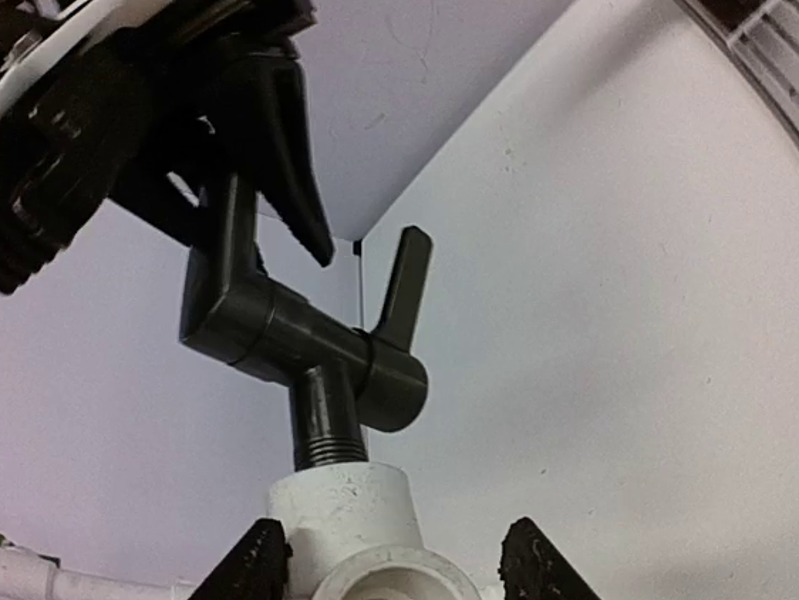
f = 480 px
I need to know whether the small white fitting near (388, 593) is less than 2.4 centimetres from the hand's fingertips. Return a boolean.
true
